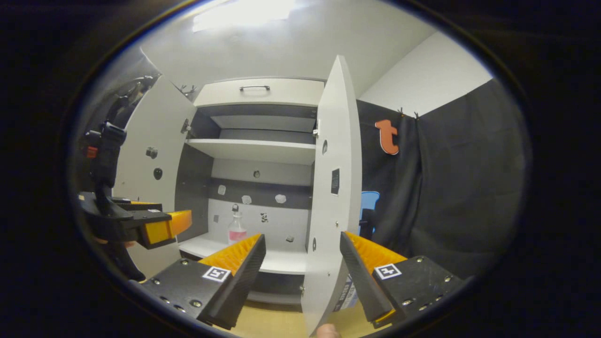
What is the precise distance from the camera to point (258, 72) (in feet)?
4.091

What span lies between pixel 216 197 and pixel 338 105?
70.4 cm

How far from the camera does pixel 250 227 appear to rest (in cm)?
67.1

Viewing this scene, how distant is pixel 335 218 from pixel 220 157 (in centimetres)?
65.6

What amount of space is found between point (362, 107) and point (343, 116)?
31.56 inches

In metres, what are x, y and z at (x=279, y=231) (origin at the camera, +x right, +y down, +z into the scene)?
(-0.105, 0.333, 0.684)

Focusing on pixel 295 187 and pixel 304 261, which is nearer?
pixel 304 261

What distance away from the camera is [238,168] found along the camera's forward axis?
2.292 feet

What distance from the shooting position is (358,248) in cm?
10.9

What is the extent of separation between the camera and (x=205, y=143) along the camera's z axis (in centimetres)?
45.7

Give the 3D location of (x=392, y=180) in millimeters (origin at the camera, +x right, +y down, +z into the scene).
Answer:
(539, 57, 766)

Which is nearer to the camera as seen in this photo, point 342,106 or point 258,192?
point 342,106

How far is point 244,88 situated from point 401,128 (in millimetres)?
909

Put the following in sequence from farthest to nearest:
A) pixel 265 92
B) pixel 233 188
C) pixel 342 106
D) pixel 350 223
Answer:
1. pixel 233 188
2. pixel 265 92
3. pixel 342 106
4. pixel 350 223

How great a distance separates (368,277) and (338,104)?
10.80 inches

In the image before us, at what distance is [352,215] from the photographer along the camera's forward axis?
0.172m

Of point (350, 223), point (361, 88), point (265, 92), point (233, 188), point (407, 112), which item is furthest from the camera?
point (361, 88)

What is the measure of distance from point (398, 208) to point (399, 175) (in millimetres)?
228

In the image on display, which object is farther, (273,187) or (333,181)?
(273,187)

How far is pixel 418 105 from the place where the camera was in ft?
2.638

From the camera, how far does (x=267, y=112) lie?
1.713ft

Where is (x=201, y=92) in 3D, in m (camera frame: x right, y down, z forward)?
(-0.418, -0.381, 0.442)

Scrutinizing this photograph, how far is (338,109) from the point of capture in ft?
0.791
